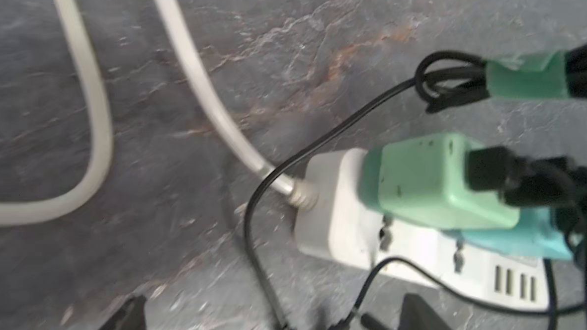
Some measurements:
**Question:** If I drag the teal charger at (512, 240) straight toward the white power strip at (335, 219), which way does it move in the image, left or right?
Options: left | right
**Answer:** left

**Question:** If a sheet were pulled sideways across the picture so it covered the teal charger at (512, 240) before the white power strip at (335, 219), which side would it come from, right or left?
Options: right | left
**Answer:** right

